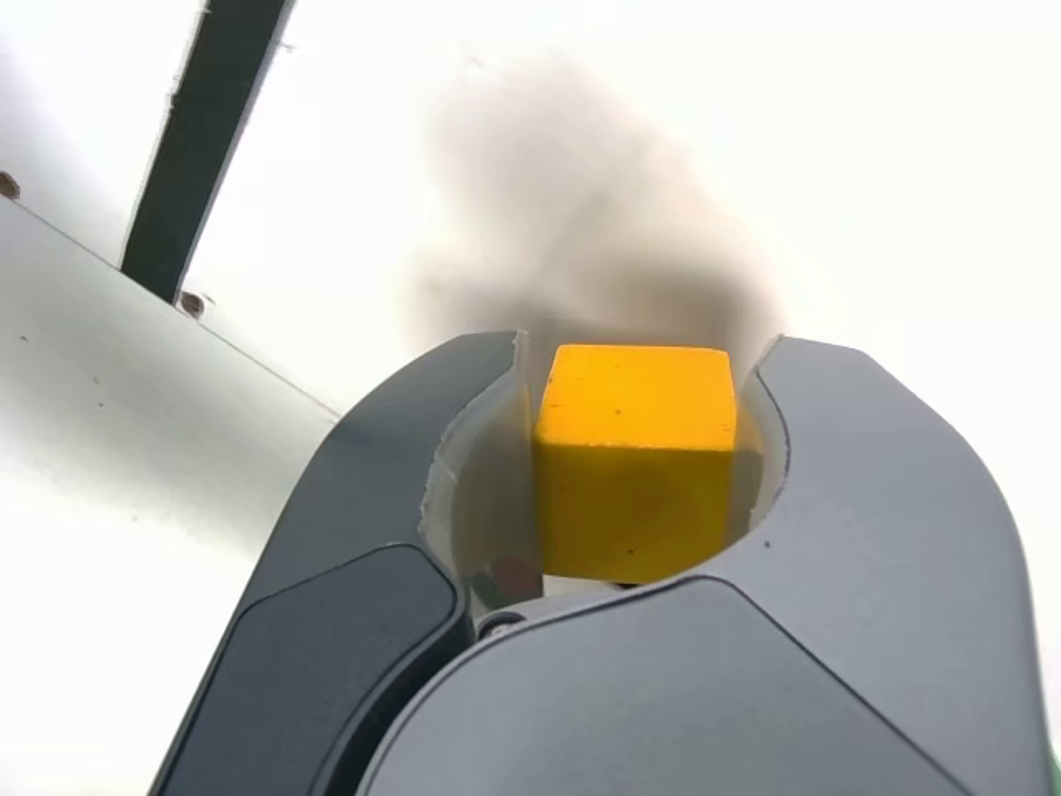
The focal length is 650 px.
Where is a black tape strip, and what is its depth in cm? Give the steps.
Position in the image: (208, 135)
Opposite edges: (165, 127), (232, 152)
Apparent size = sqrt((232 - 165)^2 + (152 - 127)^2) = 72 px
Physical size ≈ 2.0 cm
Distance = focal length * physical size / apparent size = 650 * 2.0 / 72 = 18.1 cm
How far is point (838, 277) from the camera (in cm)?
17.5
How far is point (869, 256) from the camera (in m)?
0.171
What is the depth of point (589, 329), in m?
0.194
